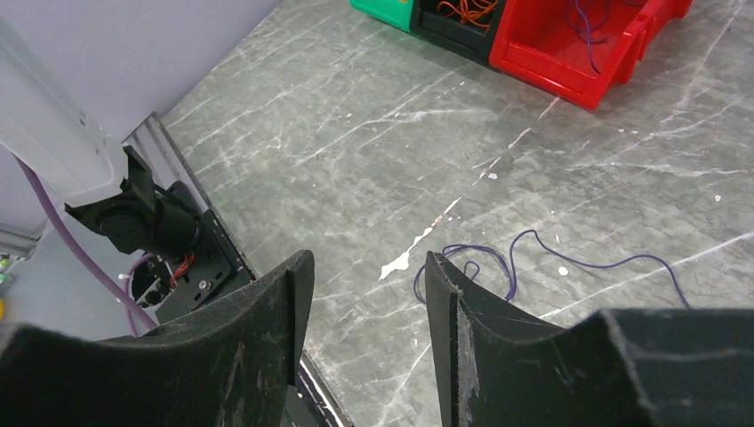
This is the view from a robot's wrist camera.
Input: Does the black plastic bin @ column 459, row 37 lie left or right of the jaws?
Output: Right, I think.
Input: What's the approach-axis offset to the black plastic bin @ column 459, row 37 from the fingertips? A rough figure will do.
Output: 34 cm in the pointing direction.
